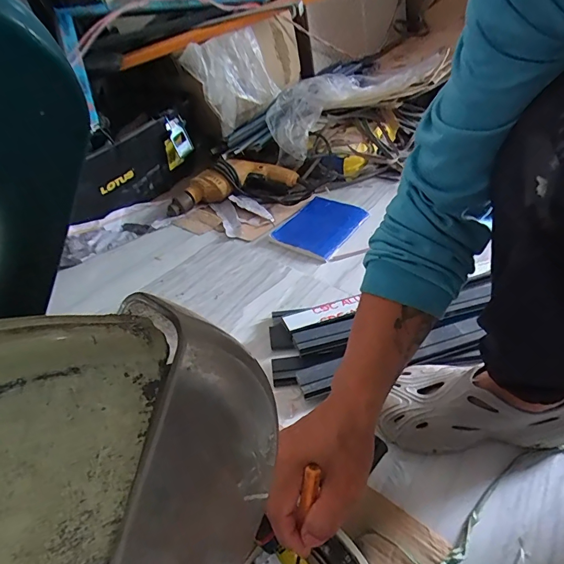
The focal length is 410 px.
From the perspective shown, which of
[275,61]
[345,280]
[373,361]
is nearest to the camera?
[373,361]

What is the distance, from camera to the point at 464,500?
481 millimetres

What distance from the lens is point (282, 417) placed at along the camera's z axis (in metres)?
0.574

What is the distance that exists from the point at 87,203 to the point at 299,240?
1.513 ft

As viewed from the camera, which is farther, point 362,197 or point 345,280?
point 362,197

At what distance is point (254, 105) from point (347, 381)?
0.998m

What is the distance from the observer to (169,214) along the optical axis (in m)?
0.987

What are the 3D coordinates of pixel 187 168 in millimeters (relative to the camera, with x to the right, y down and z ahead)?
(-267, -321, 1159)

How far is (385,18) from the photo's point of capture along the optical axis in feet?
5.193

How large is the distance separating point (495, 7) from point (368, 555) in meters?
0.500

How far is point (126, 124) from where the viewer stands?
110.7 centimetres

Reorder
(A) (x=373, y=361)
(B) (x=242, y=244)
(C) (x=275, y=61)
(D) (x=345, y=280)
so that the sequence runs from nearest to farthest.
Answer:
(A) (x=373, y=361) → (D) (x=345, y=280) → (B) (x=242, y=244) → (C) (x=275, y=61)

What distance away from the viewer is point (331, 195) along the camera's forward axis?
104.9 centimetres

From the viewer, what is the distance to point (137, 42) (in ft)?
3.556

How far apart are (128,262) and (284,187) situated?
0.426m

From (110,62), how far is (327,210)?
1.966 feet

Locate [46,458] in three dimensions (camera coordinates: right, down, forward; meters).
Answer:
(-0.057, 0.043, 0.099)

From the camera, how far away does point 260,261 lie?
0.857m

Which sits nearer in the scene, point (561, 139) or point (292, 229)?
point (561, 139)

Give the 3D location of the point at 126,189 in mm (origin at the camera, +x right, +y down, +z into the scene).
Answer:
(-367, -218, 967)

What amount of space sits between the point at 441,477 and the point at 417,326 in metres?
0.254

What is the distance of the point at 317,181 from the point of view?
105.6 centimetres

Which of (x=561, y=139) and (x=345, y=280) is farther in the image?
(x=345, y=280)
